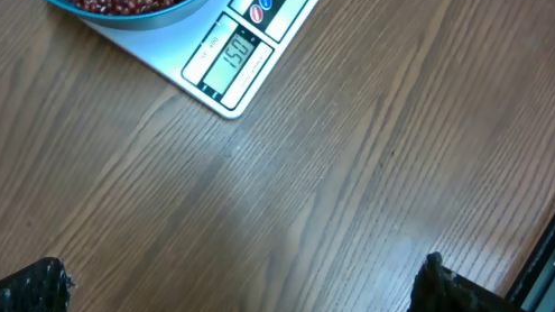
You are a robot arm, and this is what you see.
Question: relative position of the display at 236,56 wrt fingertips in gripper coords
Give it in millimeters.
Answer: left: 8 millimetres, up: 6 millimetres, forward: 247 millimetres

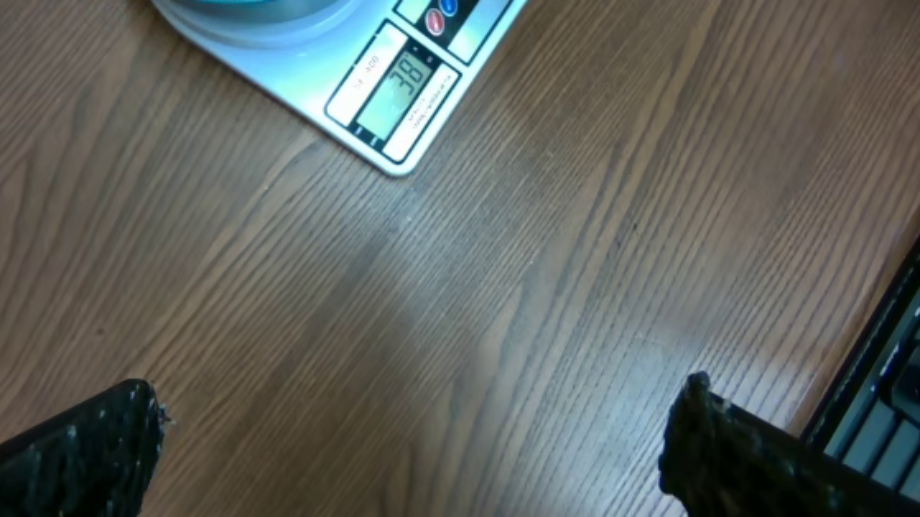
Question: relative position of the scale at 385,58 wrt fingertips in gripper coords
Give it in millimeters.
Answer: left: 21 millimetres, up: 21 millimetres, forward: 252 millimetres

